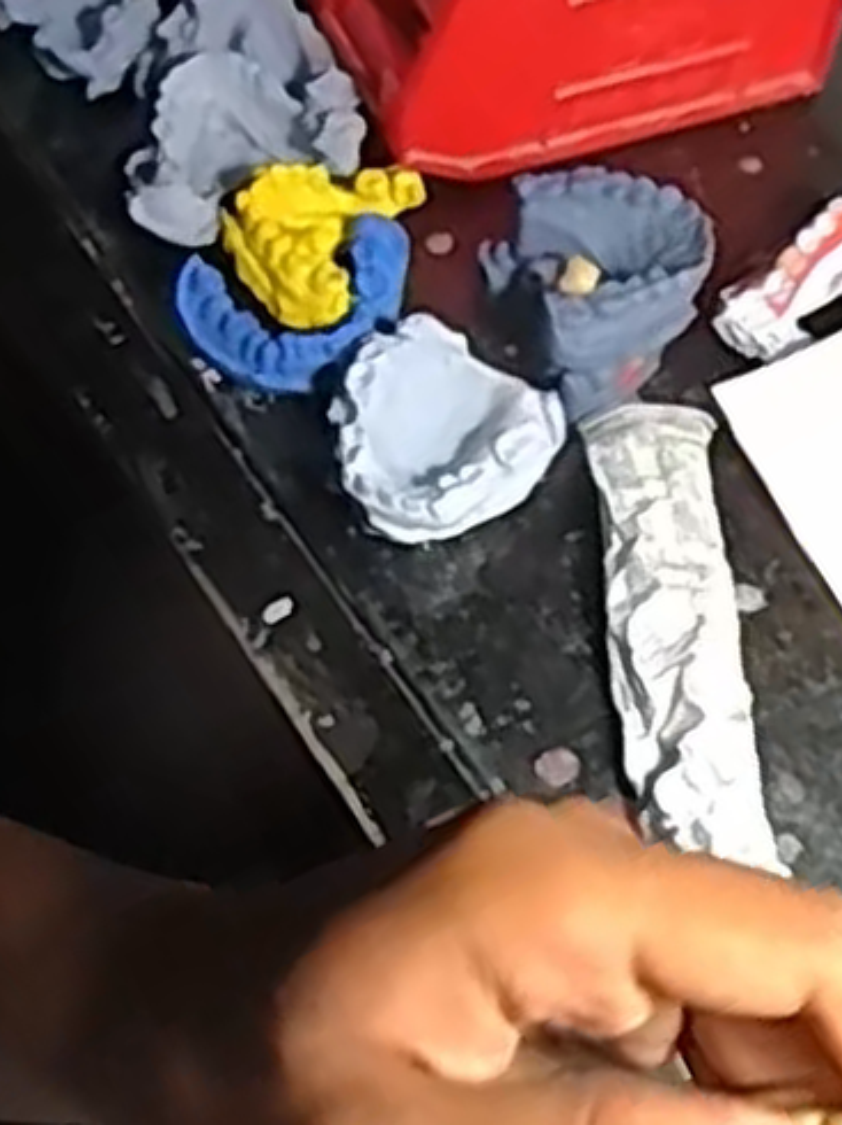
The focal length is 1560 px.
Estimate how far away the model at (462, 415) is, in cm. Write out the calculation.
Edge pixels: (343, 374), (531, 493)
Real size ≈ 6.6 cm
Size in the image = √((531 − 343)² + (493 − 374)²) = 222 px
Distance from the camera = focal length × real size / size in the image = 1560 × 6.6 / 222 = 46.4 cm
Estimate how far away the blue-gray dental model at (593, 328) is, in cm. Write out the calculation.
Edge pixels: (579, 165), (579, 422)
Real size ≈ 8.1 cm
Size in the image = 422 − 165 = 257 px
Distance from the camera = focal length × real size / size in the image = 1560 × 8.1 / 257 = 49.2 cm
